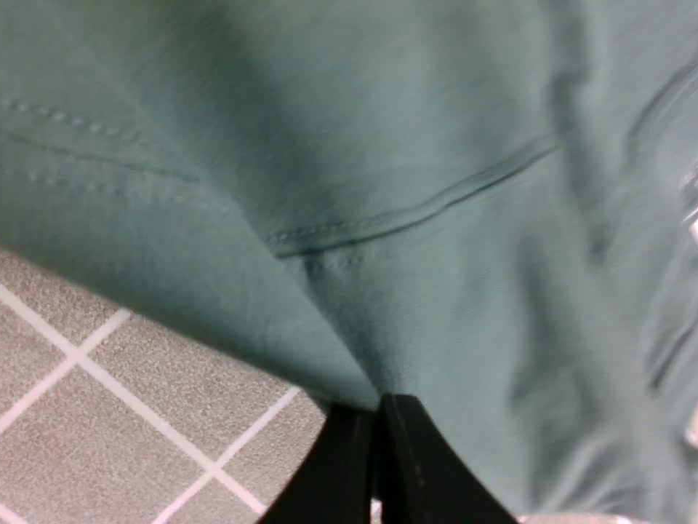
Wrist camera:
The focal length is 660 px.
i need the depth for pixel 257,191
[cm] The range from the camera to pixel 257,191 is 17.1 cm.
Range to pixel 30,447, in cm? The z-distance from the camera to pixel 30,447 is 16.4 cm.
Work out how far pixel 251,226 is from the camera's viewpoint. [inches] Pixel 251,226 has a depth from the camera of 6.8 in.
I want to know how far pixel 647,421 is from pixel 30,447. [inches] The distance separating pixel 647,421 and pixel 30,447 is roughly 7.8 in.
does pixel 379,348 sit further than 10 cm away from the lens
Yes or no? yes
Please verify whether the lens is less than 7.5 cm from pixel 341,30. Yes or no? no
